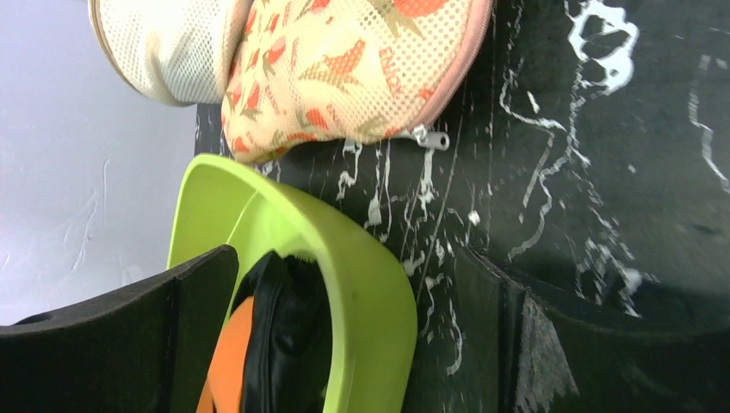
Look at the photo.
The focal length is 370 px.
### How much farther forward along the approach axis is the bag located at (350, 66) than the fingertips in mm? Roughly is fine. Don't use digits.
ninety-two millimetres

